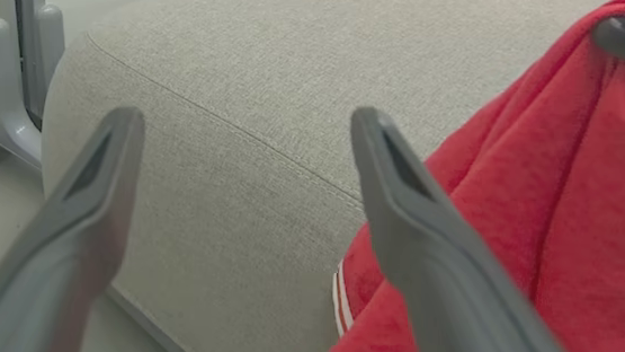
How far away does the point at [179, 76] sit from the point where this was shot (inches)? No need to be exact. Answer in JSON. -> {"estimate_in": 17}
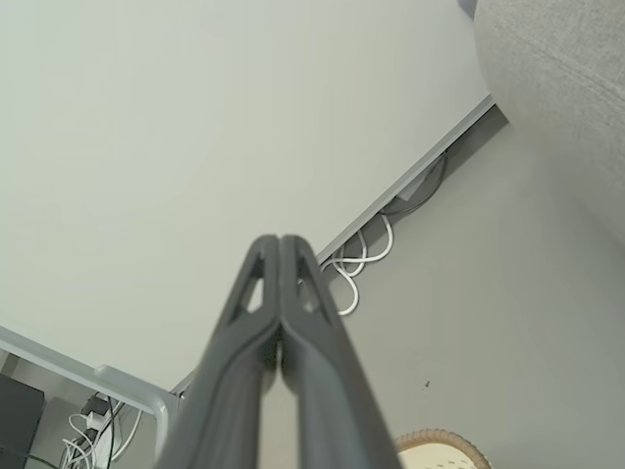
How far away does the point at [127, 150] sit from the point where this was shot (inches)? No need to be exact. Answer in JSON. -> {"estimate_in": 28}
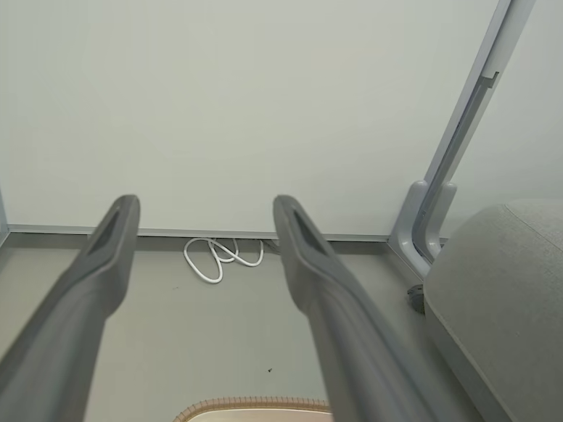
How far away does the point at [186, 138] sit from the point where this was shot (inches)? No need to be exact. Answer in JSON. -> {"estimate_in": 27}
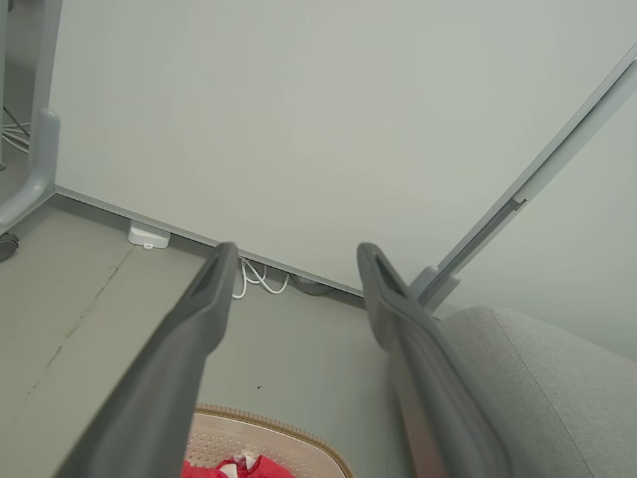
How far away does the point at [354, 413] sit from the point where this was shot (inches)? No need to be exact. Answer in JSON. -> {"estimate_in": 28}
